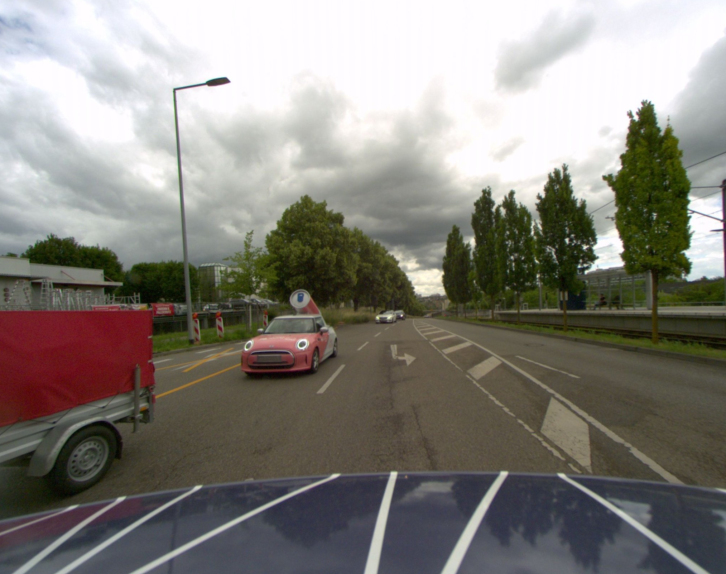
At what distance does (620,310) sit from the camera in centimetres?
2167

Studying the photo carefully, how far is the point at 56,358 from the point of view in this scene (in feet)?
10.1

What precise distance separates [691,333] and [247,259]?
78.2 ft

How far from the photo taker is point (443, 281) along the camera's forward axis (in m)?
42.3

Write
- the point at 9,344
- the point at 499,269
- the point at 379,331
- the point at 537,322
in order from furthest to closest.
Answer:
1. the point at 537,322
2. the point at 499,269
3. the point at 379,331
4. the point at 9,344

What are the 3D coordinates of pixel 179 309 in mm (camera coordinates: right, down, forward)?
(-14768, 1953, 28219)

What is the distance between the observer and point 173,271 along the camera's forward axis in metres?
70.8

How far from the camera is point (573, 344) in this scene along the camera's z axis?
37.8ft

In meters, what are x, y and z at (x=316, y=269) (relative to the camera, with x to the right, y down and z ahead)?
(-3.60, -1.35, 27.40)

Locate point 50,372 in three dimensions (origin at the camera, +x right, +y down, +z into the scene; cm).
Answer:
(-262, 74, 301)

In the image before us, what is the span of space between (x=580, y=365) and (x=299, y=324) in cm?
751

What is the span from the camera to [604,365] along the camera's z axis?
764 centimetres

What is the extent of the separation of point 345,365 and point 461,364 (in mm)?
3321

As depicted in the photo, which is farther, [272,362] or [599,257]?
[599,257]

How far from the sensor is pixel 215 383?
7990 mm

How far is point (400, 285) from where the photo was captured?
6053 cm

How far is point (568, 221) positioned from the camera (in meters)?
14.8

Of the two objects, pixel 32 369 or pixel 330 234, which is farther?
pixel 330 234

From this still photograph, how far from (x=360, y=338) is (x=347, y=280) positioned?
10.4 metres

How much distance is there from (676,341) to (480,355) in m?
9.03

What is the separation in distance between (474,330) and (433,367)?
1333 cm

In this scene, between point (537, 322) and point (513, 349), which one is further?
point (537, 322)

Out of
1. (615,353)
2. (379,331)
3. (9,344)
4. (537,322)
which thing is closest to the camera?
(9,344)
